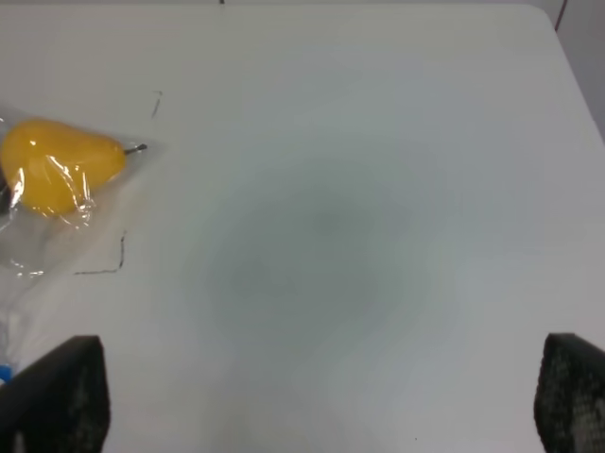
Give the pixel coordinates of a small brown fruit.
not found
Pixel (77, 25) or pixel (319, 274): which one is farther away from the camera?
pixel (77, 25)
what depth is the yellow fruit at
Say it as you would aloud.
forty-four centimetres
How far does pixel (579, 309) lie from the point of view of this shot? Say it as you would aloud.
forty-one centimetres
